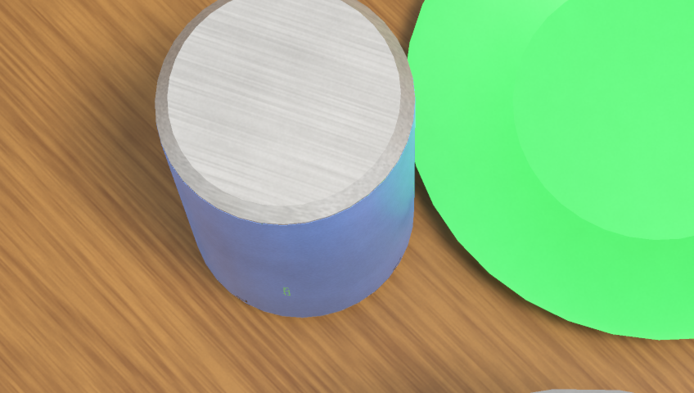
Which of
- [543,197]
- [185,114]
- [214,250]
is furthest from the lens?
[543,197]

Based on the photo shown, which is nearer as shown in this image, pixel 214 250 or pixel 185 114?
pixel 185 114

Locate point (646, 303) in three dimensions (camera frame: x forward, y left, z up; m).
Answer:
(0.617, -0.097, -0.034)

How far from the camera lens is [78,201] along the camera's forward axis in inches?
25.50

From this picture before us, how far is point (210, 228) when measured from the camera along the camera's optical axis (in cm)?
56.3

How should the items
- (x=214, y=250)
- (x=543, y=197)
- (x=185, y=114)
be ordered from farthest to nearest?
1. (x=543, y=197)
2. (x=214, y=250)
3. (x=185, y=114)

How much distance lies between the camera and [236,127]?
0.54 metres

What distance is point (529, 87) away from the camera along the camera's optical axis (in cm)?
65.2

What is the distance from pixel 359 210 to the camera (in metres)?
0.54

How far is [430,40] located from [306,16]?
0.353ft

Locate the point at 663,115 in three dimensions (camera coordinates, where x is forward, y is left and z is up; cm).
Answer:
(64.7, -10.7, 2.7)

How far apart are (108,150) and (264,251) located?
115 millimetres

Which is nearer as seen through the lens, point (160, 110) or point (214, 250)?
point (160, 110)

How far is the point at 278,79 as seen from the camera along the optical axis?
1.775ft

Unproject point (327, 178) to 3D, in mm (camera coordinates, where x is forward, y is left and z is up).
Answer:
(531, 5, 5)

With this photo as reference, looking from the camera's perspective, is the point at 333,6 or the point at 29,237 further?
the point at 29,237

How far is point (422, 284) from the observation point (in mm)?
635

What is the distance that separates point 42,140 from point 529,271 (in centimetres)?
17.3

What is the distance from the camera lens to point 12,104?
25.97 inches

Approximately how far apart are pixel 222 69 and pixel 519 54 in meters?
0.15

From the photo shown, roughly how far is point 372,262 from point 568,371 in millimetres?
79

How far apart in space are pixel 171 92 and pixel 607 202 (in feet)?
0.56

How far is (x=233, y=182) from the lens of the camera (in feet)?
1.74
